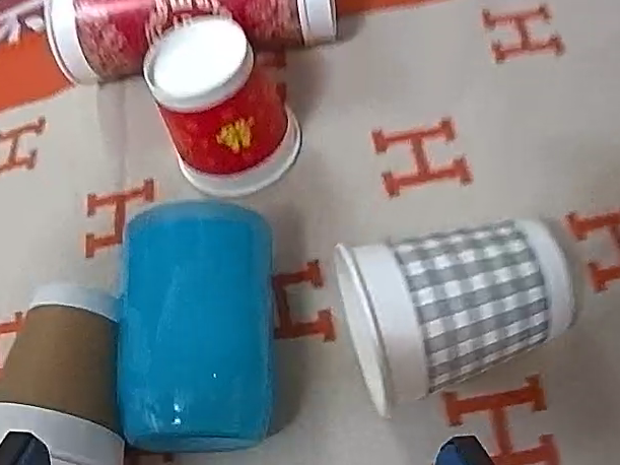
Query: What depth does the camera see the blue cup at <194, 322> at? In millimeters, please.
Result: 273mm
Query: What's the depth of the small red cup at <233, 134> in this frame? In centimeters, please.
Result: 32.8cm
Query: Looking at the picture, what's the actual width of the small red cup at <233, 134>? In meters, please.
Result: 0.062m
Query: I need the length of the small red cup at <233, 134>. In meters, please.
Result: 0.105m
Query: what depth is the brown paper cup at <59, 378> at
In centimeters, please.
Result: 28.3cm
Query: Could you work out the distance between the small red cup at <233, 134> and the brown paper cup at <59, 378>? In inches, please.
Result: 6.1in
